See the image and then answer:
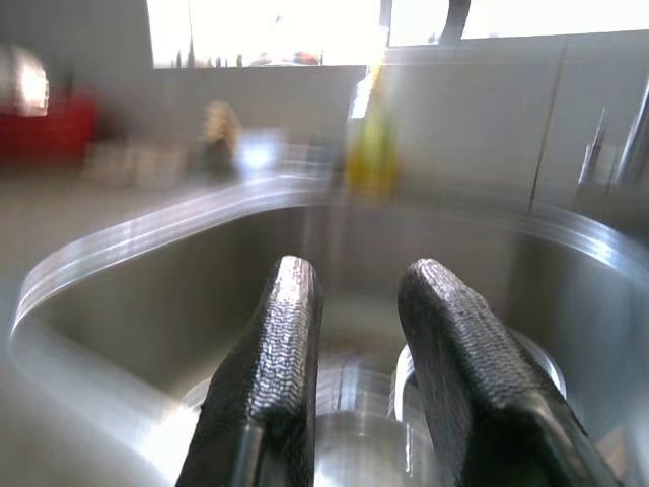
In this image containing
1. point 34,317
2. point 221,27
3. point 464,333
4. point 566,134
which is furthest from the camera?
point 221,27

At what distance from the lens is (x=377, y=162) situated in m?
0.56

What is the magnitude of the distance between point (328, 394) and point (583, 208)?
389 mm

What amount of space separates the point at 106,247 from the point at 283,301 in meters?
0.38

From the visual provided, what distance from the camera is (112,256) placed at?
37.2cm

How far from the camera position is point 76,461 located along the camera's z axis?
163 mm

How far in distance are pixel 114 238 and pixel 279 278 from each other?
0.39m

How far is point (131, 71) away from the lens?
0.85 meters

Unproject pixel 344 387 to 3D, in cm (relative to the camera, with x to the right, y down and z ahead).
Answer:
(2.6, 18.4, 51.1)

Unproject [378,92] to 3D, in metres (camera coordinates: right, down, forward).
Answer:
(0.073, -0.192, 0.545)

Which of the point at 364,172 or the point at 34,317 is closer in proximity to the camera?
the point at 34,317

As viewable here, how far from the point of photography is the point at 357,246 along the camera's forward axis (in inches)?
23.59

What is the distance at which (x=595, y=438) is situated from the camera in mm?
354

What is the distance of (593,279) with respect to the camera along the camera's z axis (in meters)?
0.41

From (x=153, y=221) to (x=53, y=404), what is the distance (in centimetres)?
30.2

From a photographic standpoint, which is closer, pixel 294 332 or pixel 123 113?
pixel 294 332

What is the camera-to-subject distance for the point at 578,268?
0.43 m

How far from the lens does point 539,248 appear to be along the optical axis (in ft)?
1.55

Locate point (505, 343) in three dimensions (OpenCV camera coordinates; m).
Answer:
(0.029, 0.017, 0.066)

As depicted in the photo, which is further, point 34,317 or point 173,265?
point 173,265

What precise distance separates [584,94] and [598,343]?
28.2 centimetres

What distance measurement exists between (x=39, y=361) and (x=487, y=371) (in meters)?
0.25

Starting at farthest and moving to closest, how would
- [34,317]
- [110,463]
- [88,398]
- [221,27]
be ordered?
[221,27], [34,317], [88,398], [110,463]
